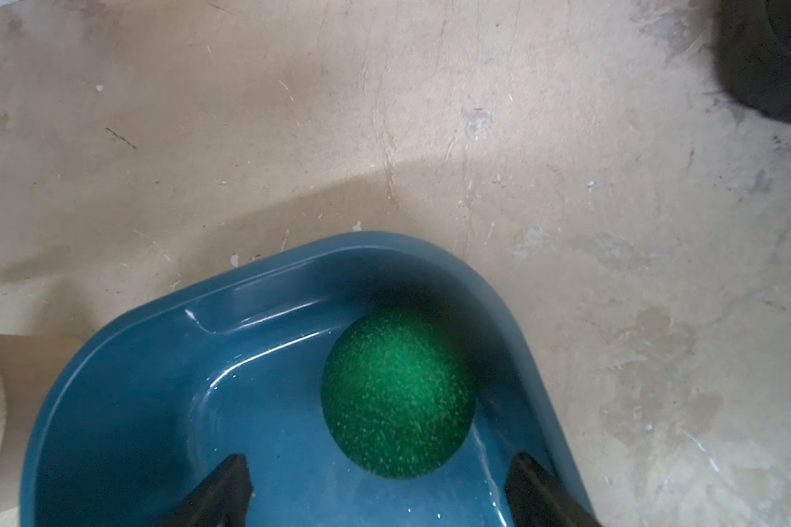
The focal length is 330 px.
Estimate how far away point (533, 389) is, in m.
0.092
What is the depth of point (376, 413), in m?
0.110
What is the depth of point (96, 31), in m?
0.239
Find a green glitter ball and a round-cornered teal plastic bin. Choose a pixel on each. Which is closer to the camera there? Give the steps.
Green glitter ball: pixel (399, 392), depth ≈ 10.9 cm
Round-cornered teal plastic bin: pixel (190, 384), depth ≈ 15.8 cm
Depths: 10.9 < 15.8
Closer: green glitter ball
